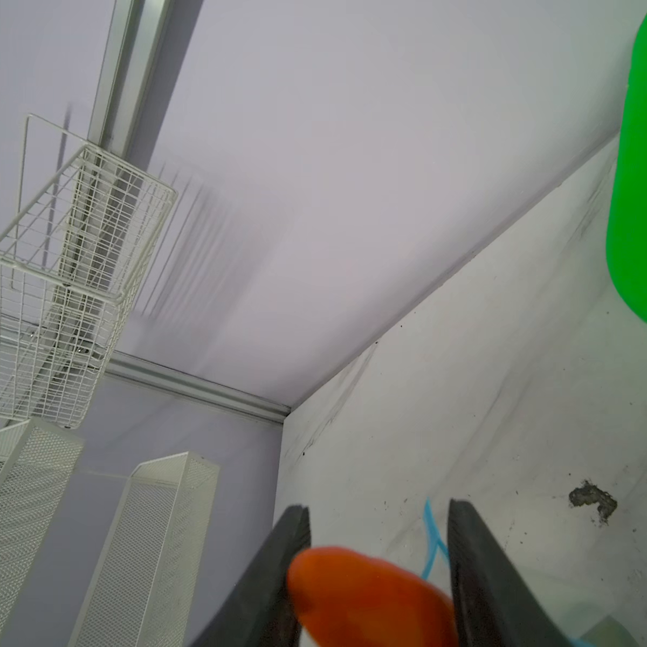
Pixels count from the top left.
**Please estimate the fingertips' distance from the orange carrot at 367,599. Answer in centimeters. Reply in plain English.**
approx 2.2 centimetres

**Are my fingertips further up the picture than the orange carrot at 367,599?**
yes

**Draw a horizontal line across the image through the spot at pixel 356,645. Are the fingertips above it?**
yes

